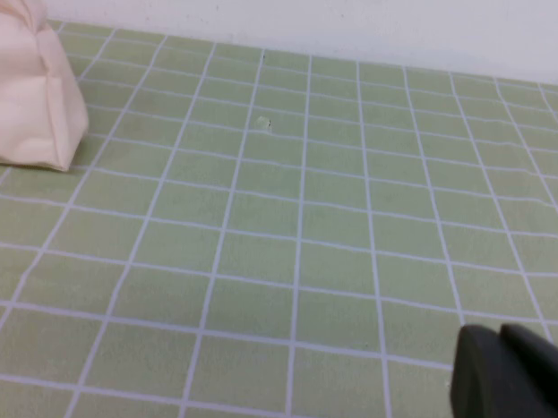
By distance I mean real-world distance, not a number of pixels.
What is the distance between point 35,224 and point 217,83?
0.763ft

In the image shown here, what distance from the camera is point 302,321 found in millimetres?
312

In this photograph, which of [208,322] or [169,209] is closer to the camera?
[208,322]

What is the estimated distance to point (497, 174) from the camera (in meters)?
0.466

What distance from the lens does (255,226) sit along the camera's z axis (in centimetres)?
36.7

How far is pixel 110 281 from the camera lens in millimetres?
312

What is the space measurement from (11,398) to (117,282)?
82mm

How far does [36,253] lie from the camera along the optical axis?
12.55 inches

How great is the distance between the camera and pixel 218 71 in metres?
0.528

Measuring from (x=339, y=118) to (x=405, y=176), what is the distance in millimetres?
92

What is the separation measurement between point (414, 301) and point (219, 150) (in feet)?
0.621

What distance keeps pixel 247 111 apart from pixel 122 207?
0.165 meters

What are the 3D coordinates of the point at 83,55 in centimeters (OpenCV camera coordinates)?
(-18.0, -14.1, 50.7)

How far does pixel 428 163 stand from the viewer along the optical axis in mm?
461

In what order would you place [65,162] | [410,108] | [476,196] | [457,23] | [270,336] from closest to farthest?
[270,336], [65,162], [476,196], [410,108], [457,23]

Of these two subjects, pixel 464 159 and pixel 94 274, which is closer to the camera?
pixel 94 274

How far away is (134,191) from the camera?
37.5 cm

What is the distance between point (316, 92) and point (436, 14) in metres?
0.166

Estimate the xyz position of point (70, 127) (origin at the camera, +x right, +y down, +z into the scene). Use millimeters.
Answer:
(-134, -52, 352)

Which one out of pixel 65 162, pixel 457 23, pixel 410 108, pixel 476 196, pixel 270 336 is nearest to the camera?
pixel 270 336

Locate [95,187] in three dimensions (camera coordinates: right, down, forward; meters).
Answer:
(-0.125, -0.015, 0.371)

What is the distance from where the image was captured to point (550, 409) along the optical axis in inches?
3.26

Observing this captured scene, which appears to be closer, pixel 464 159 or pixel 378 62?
pixel 464 159
